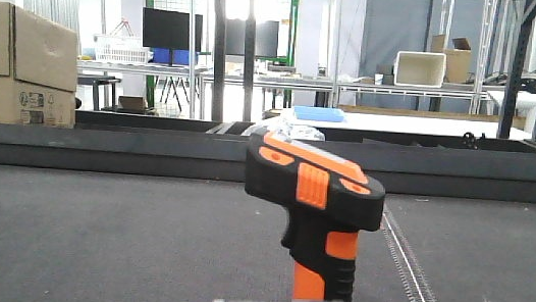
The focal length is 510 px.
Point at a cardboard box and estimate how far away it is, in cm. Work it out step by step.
Pixel: (14, 58)
Opposite edges: (9, 122), (16, 7)
Size in the image = √((16 - 9)² + (122 - 7)²) = 115 px
True size ≈ 21.1 cm
Depth = focal length · true size / size in the image = 510 · 21.1 / 115 = 93.6 cm
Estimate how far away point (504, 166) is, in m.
0.905
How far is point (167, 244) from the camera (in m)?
0.638
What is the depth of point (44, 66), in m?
1.052
